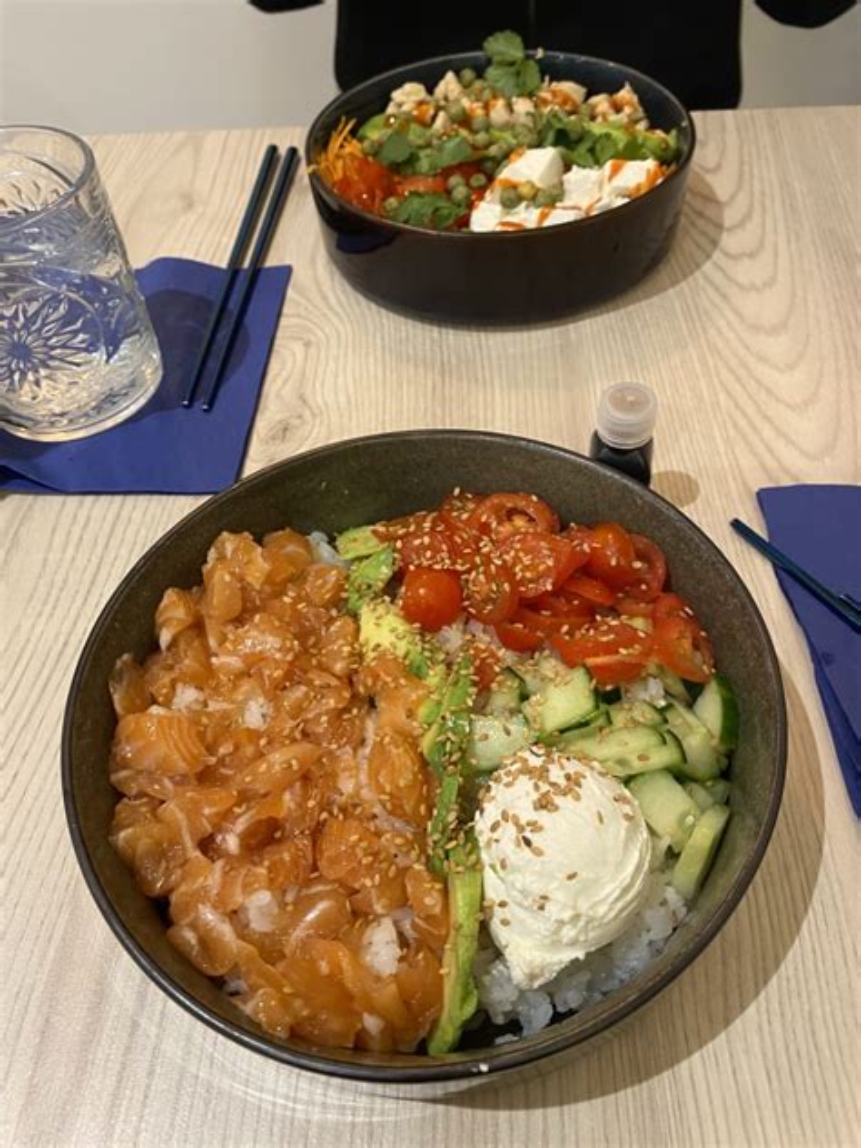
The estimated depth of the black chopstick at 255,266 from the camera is 78.3cm.
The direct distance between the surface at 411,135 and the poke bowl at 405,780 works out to 36.9cm.
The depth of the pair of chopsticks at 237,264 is 78.3cm.
